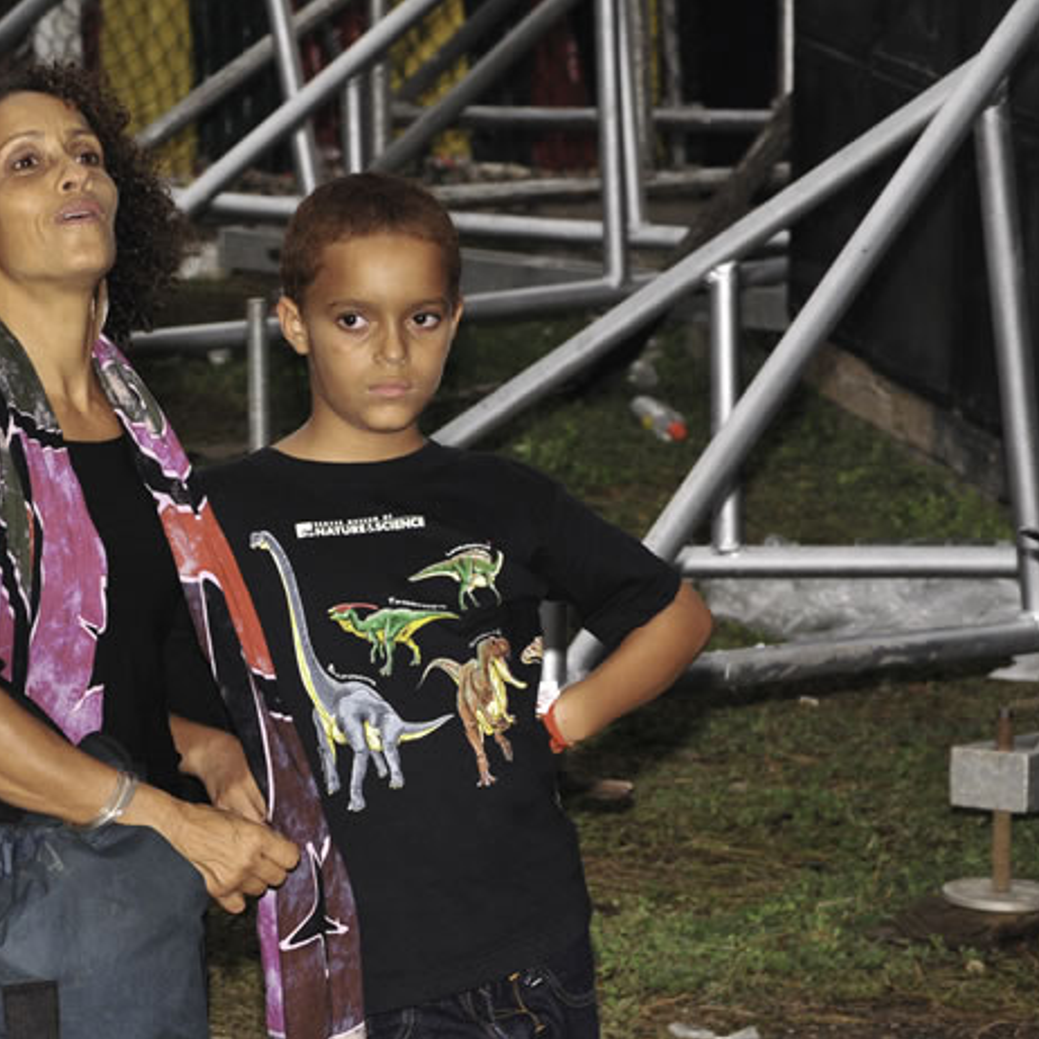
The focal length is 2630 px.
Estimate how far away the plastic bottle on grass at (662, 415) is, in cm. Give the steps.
Endpoints: (631, 398), (686, 438)
True span ≈ 25.2 cm
Span in pixels = √((686 - 631)² + (438 - 398)²) = 68 px
Distance = focal length × true span / span in pixels = 2630 × 25.2 / 68 = 974.6 cm
